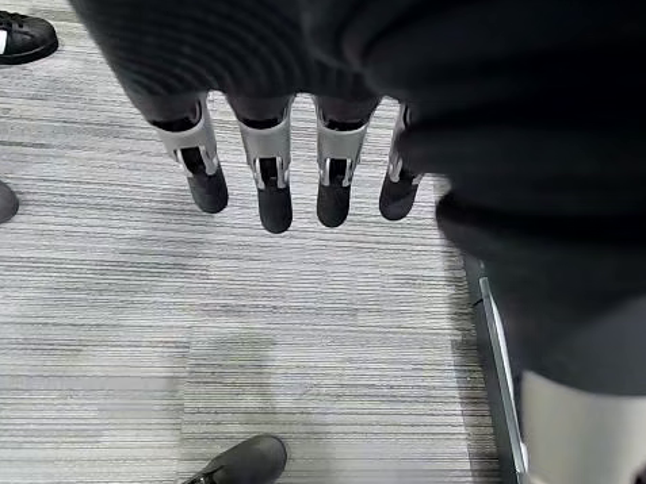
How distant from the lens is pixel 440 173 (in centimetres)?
7.1

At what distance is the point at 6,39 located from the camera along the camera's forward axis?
27.32 inches

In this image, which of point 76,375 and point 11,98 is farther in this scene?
point 11,98

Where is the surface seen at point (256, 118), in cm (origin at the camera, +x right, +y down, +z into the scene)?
(-1.8, -3.3, 11.4)

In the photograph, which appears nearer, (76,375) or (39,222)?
(76,375)

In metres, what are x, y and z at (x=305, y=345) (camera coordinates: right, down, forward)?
(-0.026, 0.151, 0.604)

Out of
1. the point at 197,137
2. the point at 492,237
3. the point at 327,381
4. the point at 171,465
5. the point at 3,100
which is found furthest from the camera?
the point at 3,100

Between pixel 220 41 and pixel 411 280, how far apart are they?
0.632m

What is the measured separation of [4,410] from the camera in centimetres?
50.4

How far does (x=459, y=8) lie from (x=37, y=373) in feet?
2.112

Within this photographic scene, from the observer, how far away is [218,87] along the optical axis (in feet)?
0.277

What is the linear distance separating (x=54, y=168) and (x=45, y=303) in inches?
8.55

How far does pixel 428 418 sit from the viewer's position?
59.1 centimetres

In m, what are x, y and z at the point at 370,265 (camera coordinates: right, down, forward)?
(0.075, 0.039, 0.676)

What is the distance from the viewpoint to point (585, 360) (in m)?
0.066

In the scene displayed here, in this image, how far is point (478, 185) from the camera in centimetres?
6.6

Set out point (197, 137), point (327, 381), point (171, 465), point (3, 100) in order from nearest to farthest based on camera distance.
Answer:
1. point (197, 137)
2. point (171, 465)
3. point (327, 381)
4. point (3, 100)

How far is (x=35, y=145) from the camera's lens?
2.155ft

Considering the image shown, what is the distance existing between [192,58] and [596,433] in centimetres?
9.4

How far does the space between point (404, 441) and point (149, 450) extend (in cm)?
33.8

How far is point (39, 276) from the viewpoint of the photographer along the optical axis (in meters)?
0.575

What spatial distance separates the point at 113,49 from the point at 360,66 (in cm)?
4.5

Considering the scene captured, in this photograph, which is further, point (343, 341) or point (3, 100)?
point (3, 100)
